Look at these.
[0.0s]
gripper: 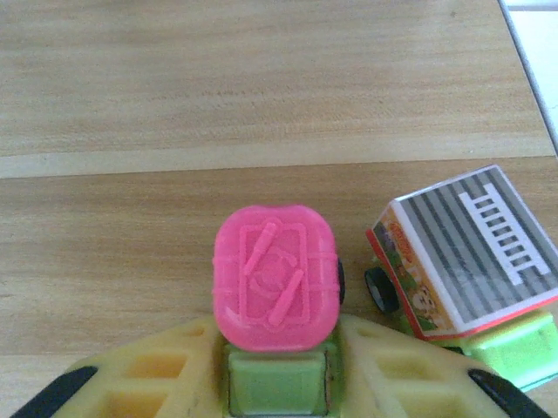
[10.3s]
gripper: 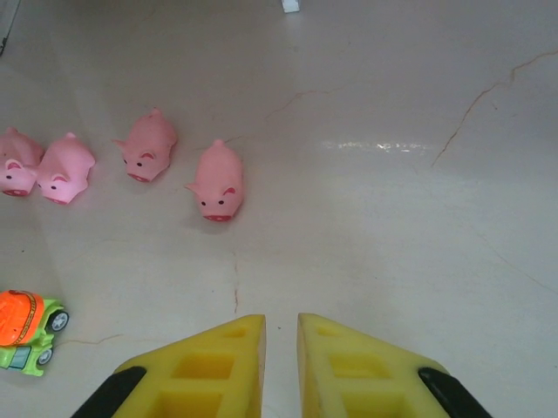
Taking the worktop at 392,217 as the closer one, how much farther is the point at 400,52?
3.4 centimetres
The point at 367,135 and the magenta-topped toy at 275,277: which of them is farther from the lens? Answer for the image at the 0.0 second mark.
the point at 367,135
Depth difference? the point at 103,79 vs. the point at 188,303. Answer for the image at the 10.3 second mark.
7.2 centimetres
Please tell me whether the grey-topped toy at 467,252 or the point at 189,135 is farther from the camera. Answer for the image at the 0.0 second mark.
the point at 189,135
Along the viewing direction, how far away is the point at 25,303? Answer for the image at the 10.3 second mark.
19.7 centimetres
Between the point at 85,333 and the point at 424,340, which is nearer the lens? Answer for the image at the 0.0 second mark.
the point at 424,340
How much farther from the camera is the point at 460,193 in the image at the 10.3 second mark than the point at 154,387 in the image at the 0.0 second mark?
14.3 centimetres
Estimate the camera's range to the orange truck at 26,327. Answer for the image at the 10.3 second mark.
19.7 centimetres
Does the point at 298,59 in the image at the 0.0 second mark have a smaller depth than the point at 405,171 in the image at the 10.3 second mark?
yes
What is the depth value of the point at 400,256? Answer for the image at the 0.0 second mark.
7.6 centimetres
